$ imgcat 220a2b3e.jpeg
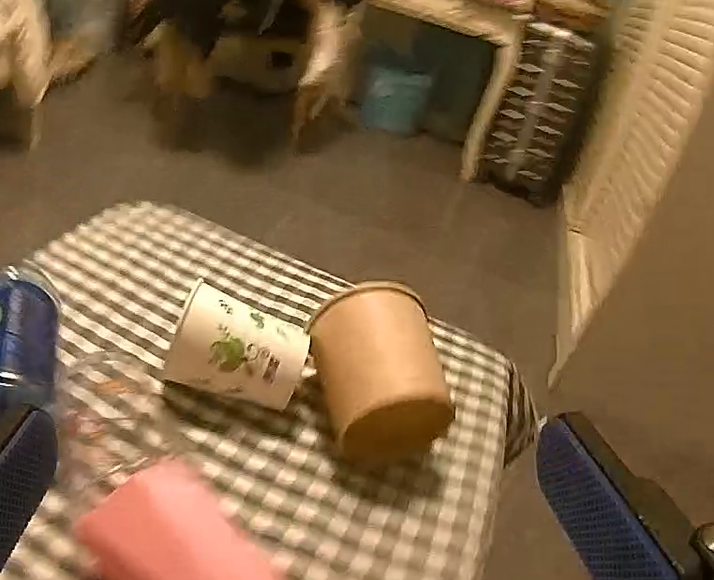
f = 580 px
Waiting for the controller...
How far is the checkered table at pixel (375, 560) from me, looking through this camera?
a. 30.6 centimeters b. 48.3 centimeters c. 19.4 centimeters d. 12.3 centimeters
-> a
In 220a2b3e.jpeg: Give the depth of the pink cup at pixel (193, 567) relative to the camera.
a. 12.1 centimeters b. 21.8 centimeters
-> b
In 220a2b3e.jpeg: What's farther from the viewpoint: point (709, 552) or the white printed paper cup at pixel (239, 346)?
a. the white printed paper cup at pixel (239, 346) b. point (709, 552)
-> a
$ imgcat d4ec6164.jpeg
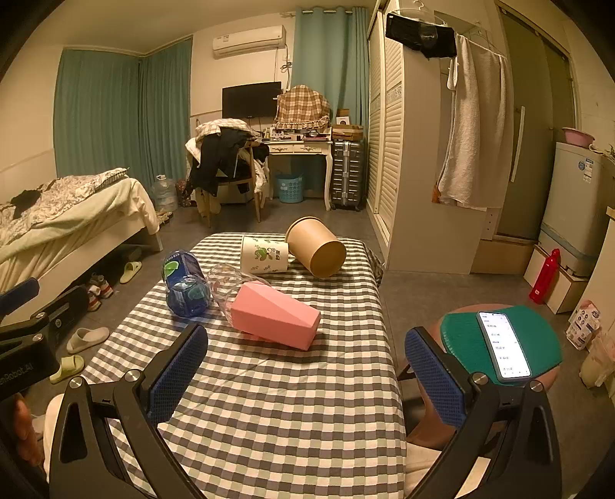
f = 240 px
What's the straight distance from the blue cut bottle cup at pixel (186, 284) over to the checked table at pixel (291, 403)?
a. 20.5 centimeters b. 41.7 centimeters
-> a
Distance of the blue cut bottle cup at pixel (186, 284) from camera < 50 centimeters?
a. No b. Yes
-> b
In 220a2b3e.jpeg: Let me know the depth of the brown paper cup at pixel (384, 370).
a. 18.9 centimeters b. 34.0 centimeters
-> b
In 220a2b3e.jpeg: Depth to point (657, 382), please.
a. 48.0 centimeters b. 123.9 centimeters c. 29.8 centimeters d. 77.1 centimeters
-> b
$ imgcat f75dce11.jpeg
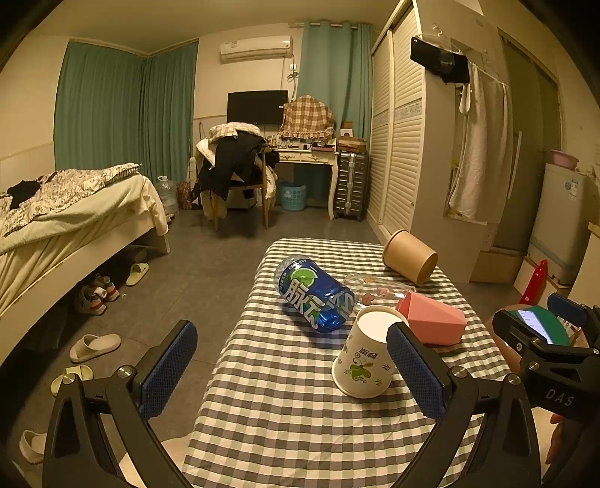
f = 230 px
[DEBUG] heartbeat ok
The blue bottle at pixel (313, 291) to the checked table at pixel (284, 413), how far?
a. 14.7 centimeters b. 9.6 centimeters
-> a
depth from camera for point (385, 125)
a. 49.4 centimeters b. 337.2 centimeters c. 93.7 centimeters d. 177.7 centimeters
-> d
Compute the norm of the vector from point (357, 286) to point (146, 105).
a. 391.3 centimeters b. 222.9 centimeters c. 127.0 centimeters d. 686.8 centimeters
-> a
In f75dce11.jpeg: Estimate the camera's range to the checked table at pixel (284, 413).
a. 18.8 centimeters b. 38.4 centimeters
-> a
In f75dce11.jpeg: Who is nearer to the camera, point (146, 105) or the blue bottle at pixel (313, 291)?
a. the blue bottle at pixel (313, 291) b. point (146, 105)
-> a
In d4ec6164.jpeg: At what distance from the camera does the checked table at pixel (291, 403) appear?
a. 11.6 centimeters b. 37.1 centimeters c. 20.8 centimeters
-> c
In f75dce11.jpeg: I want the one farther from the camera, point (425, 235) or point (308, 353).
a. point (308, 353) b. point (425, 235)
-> b
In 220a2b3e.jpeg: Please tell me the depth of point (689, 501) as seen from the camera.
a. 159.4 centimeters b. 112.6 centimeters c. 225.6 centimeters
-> b
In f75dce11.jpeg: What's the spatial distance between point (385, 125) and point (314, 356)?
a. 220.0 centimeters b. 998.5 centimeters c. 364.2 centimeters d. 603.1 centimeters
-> a
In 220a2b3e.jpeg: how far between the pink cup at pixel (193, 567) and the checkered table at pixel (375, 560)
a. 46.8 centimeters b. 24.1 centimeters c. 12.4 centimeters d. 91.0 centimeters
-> c
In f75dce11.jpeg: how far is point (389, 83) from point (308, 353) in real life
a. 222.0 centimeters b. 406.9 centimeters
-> a
